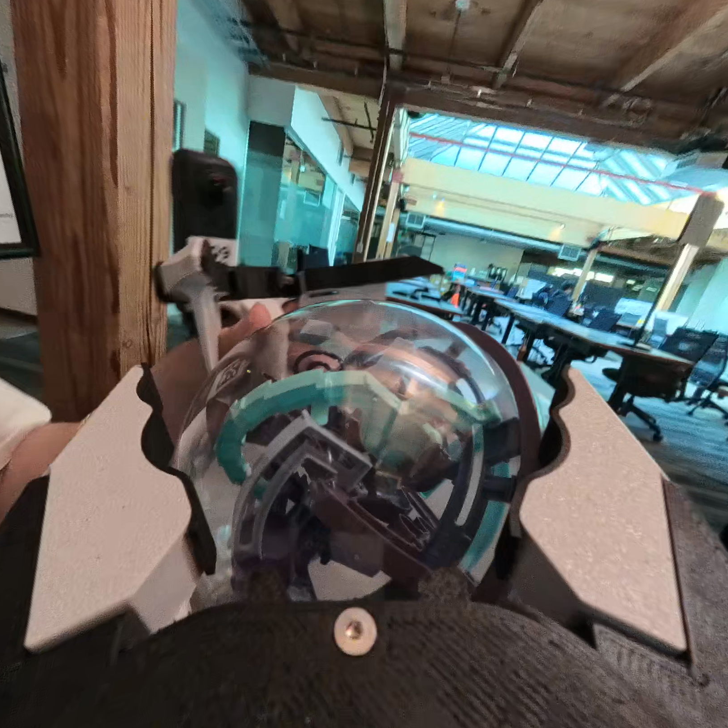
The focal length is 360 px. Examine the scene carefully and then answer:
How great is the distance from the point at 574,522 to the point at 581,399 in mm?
45

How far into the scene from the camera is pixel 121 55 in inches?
23.67

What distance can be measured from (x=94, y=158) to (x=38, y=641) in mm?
808

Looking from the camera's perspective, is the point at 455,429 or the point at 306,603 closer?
the point at 306,603

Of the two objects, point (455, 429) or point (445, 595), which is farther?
point (455, 429)

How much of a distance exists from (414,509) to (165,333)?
2.987 feet

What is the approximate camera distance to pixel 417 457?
117mm

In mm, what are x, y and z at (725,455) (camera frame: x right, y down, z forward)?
(3237, 835, 3301)

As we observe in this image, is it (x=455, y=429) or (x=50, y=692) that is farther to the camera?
(x=455, y=429)

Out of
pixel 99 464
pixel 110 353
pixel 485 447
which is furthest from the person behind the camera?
pixel 110 353

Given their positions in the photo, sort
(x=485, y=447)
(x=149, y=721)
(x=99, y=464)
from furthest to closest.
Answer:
(x=485, y=447) > (x=99, y=464) > (x=149, y=721)

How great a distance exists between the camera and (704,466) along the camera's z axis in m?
2.960

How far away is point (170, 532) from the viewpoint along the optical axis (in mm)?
64

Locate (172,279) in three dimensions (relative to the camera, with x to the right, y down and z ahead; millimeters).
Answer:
(-83, -36, 156)

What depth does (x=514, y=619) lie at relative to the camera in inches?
1.98

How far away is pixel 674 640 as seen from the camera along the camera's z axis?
0.170 feet

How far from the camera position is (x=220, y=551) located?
4.58 inches

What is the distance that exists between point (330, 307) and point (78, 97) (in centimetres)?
75.6

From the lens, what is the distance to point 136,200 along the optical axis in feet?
2.279

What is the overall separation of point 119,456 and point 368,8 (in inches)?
217.09

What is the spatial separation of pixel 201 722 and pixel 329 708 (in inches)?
0.58

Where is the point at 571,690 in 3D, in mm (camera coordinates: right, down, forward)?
(25, 40, 43)

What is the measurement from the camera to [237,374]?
0.457 feet
